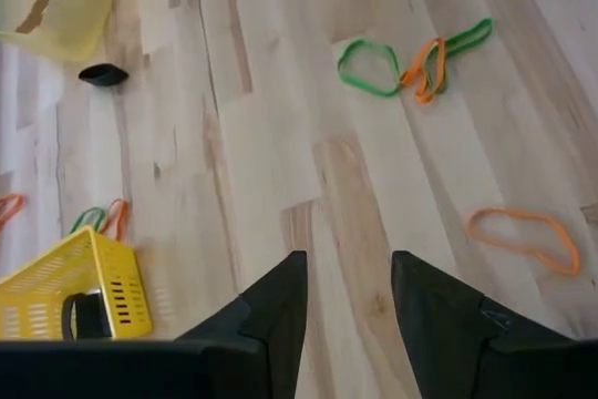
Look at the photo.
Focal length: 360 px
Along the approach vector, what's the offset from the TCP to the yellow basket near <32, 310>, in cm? 21.4
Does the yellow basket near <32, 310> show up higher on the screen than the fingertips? no
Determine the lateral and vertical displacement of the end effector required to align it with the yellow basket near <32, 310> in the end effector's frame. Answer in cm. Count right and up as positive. (-31.1, -17.9)
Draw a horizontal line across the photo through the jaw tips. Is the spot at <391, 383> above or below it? below
